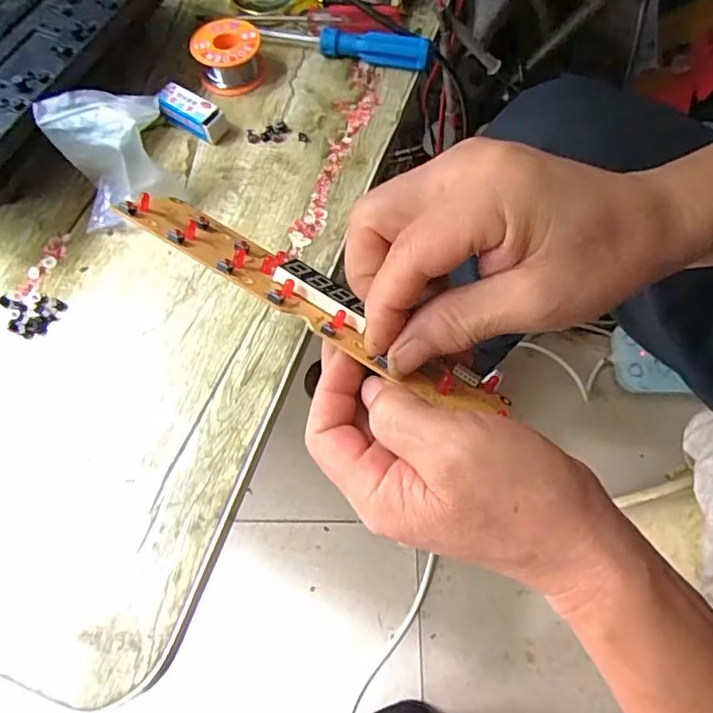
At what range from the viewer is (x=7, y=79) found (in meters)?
0.373

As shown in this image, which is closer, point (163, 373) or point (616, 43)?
point (163, 373)

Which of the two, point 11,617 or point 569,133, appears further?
point 569,133

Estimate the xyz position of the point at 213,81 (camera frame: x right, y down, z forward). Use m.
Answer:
(-0.116, -0.224, 0.436)

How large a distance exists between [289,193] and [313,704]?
2.034 feet

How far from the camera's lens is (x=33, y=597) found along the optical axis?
0.935 feet

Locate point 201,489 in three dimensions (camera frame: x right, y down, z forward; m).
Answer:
(-0.089, 0.076, 0.306)

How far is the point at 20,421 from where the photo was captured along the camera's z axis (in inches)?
12.93

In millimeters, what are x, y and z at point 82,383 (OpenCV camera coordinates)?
(-172, 17, 337)

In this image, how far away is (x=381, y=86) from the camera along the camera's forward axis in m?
0.438

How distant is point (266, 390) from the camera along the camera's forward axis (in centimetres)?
32.9

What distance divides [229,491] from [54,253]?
0.709 feet

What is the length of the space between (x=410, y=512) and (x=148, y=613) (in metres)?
0.167

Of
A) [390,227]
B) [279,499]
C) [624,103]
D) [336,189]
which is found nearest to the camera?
[390,227]

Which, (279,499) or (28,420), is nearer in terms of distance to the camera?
(28,420)

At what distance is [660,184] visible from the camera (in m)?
0.224

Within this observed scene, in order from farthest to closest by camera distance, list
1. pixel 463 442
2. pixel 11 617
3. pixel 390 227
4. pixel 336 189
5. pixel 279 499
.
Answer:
pixel 279 499
pixel 336 189
pixel 11 617
pixel 390 227
pixel 463 442

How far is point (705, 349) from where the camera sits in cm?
39.0

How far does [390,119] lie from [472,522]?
33.4cm

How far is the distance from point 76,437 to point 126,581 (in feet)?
0.300

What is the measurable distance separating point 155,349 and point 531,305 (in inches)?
9.51

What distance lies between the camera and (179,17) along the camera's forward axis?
462 millimetres

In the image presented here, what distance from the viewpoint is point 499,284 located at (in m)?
0.211
